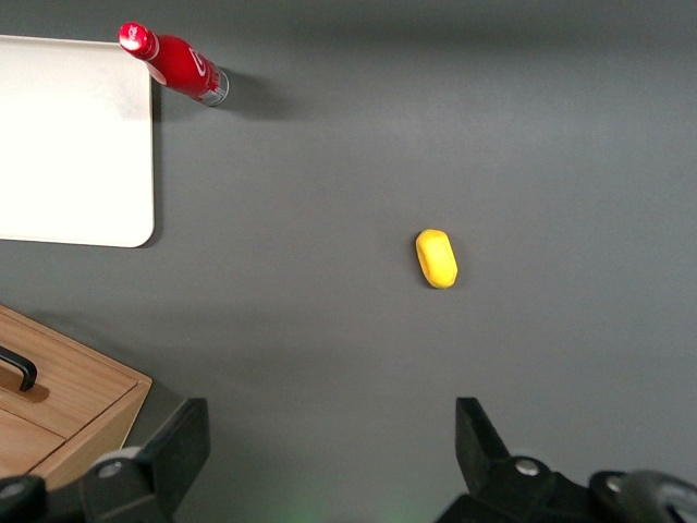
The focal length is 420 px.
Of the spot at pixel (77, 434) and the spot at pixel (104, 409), the spot at pixel (104, 409) is lower.
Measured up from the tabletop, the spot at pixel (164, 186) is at 0.000 m.
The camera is 0.585 m above the tabletop.
